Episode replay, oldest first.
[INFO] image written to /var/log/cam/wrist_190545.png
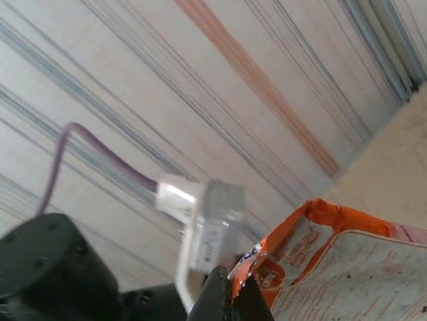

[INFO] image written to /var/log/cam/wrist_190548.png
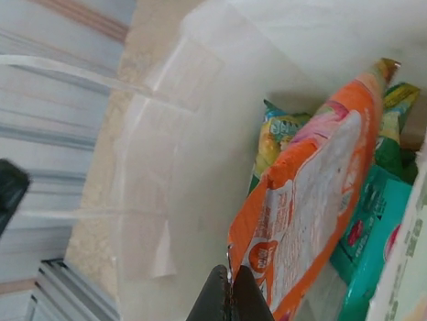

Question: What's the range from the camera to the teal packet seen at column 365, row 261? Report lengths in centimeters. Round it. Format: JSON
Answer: {"answer_cm": 21}

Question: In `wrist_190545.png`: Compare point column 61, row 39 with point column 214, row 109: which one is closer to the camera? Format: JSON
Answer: {"answer": "point column 61, row 39"}

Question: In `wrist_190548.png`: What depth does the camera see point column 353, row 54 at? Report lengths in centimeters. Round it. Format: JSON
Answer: {"answer_cm": 22}

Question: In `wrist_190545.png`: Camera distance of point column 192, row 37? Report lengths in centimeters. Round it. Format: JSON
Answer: {"answer_cm": 60}

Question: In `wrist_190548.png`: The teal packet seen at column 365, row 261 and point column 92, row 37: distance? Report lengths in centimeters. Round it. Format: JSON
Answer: {"answer_cm": 62}

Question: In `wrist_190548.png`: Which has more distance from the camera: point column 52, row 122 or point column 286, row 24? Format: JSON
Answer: {"answer": "point column 52, row 122"}

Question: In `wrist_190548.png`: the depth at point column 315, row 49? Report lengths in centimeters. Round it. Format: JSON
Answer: {"answer_cm": 23}

